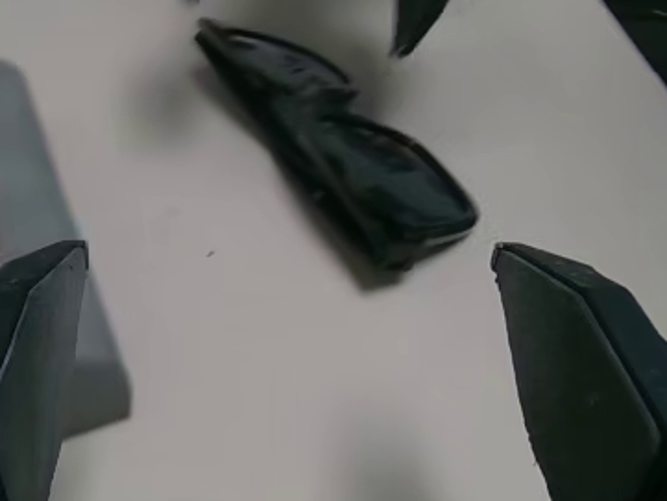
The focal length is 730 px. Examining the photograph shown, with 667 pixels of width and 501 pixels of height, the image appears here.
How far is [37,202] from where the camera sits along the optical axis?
8.18 inches

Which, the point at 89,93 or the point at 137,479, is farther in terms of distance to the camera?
the point at 89,93

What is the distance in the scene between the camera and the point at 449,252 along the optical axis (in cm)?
23.3

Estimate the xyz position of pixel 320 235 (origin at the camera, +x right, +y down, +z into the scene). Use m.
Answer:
(-0.005, -0.005, 0.236)

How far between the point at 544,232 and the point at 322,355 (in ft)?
0.288

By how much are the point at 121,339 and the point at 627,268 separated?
5.92 inches

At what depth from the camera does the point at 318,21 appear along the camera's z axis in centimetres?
35.3

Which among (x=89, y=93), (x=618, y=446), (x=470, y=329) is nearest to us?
(x=618, y=446)

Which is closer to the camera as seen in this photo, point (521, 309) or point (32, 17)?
point (521, 309)

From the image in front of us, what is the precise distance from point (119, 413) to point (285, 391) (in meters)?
0.043

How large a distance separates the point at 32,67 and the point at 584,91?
24.0cm

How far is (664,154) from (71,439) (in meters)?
0.222

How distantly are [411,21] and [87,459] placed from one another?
0.171m

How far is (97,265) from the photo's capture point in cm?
22.1

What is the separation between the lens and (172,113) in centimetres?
29.0

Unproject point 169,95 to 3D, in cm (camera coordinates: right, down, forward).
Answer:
(-7.0, -6.6, 29.9)

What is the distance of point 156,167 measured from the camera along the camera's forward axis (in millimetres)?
261

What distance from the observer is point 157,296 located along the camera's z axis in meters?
0.214

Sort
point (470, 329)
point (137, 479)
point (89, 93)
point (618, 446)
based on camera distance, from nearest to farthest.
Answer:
point (618, 446)
point (137, 479)
point (470, 329)
point (89, 93)

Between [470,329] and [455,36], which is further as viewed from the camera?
[455,36]

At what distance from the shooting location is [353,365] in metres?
0.198

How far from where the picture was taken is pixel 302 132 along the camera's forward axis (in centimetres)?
24.8

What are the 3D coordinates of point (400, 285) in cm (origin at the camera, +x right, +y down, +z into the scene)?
(1.9, 1.0, 22.1)
